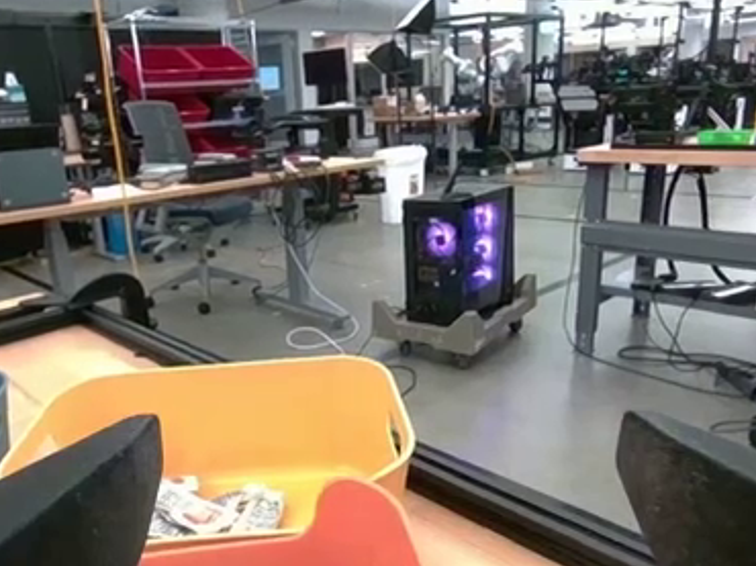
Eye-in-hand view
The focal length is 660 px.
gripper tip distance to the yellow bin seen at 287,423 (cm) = 34.0
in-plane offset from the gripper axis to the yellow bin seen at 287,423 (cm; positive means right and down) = [-3.4, 16.3]
